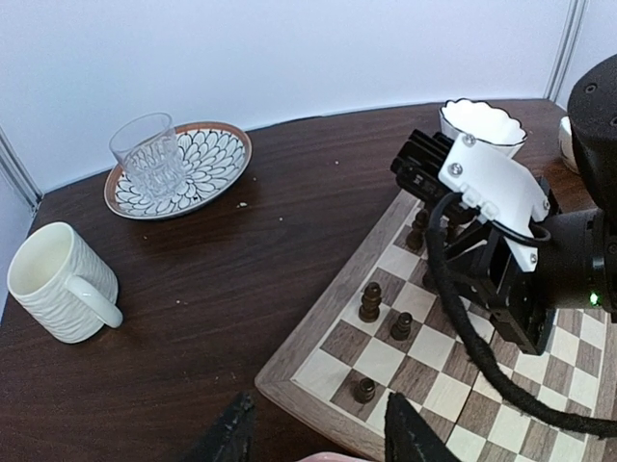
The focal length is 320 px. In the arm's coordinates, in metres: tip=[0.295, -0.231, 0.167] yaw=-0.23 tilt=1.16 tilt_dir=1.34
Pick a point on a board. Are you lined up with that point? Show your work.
Board: pixel (335, 350)
Where the gripper would land if lowered straight down: (324, 450)
Gap right in the image ≈ 0.009 m
Gap up in the image ≈ 0.074 m
Image right, in the arm's axes = (cos(yaw), sin(yaw)) = (cos(-0.23), sin(-0.23)) = (0.974, -0.228)
Image up, in the arm's axes = (-sin(yaw), cos(yaw)) = (0.228, 0.974)
Move = gap right × image right + gap up × image up = 0.009 × (0.974, -0.228) + 0.074 × (0.228, 0.974) = (0.026, 0.070) m
New position = tip + move = (0.295, -0.231) + (0.026, 0.070) = (0.321, -0.161) m
Length of the move = √(0.026² + 0.070²) = 0.075 m
Lined up (within 0.02 m)? 0.075 ≥ 0.02, so no
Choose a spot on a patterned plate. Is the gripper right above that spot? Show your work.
Patterned plate: pixel (215, 148)
Where the gripper would land if lowered straight down: (324, 450)
Gap right in the image ≈ -0.154 m
Gap up in the image ≈ 0.372 m
Image right, in the arm's axes = (cos(yaw), sin(yaw)) = (cos(-0.23), sin(-0.23)) = (0.974, -0.228)
Image up, in the arm's axes = (-sin(yaw), cos(yaw)) = (0.228, 0.974)
Move = gap right × image right + gap up × image up = -0.154 × (0.974, -0.228) + 0.372 × (0.228, 0.974) = (-0.065, 0.397) m
New position = tip + move = (0.295, -0.231) + (-0.065, 0.397) = (0.230, 0.166) m
Length of the move = √((-0.065)² + 0.397²) = 0.402 m
Lined up (within 0.02 m)? 0.402 ≥ 0.02, so no
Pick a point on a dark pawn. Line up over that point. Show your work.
Dark pawn: pixel (401, 327)
Where the gripper would land if lowered straight down: (324, 450)
Gap right in the image ≈ 0.058 m
Gap up in the image ≈ 0.083 m
Image right, in the arm's axes = (cos(yaw), sin(yaw)) = (cos(-0.23), sin(-0.23)) = (0.974, -0.228)
Image up, in the arm's axes = (-sin(yaw), cos(yaw)) = (0.228, 0.974)
Move = gap right × image right + gap up × image up = 0.058 × (0.974, -0.228) + 0.083 × (0.228, 0.974) = (0.075, 0.068) m
New position = tip + move = (0.295, -0.231) + (0.075, 0.068) = (0.370, -0.163) m
Length of the move = √(0.075² + 0.068²) = 0.101 m
Lined up before the move (within 0.02 m)? 0.101 ≥ 0.02, so no
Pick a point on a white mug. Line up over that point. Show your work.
White mug: pixel (59, 279)
Where the gripper would land if lowered straight down: (324, 450)
Gap right in the image ≈ -0.226 m
Gap up in the image ≈ 0.098 m
Image right, in the arm's axes = (cos(yaw), sin(yaw)) = (cos(-0.23), sin(-0.23)) = (0.974, -0.228)
Image up, in the arm's axes = (-sin(yaw), cos(yaw)) = (0.228, 0.974)
Move = gap right × image right + gap up × image up = -0.226 × (0.974, -0.228) + 0.098 × (0.228, 0.974) = (-0.198, 0.147) m
New position = tip + move = (0.295, -0.231) + (-0.198, 0.147) = (0.097, -0.084) m
Length of the move = √((-0.198)² + 0.147²) = 0.247 m
Lined up before the move (within 0.02 m)? 0.247 ≥ 0.02, so no
